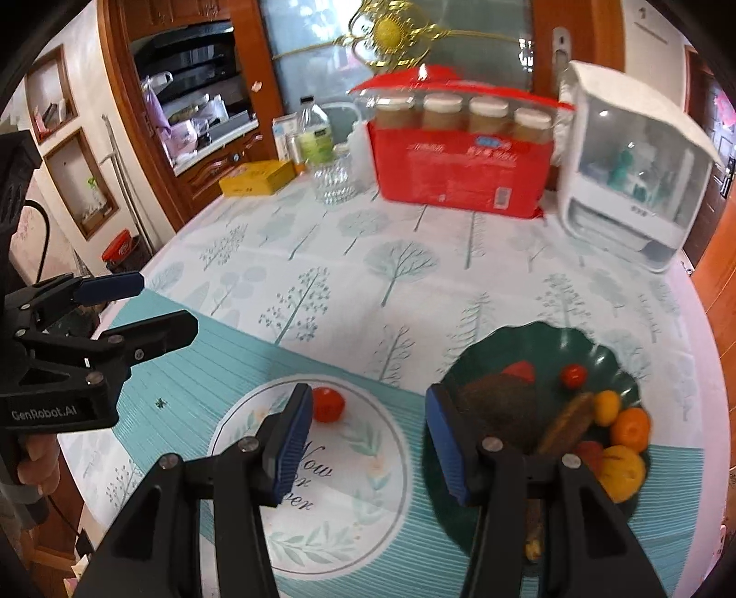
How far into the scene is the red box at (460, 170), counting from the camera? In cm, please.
36.7 cm
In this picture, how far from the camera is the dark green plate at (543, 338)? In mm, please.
245 mm
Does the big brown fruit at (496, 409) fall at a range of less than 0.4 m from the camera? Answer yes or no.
yes
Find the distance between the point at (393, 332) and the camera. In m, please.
0.299 m
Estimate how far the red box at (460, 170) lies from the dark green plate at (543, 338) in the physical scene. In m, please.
0.273 m
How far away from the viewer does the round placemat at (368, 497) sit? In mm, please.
199 mm
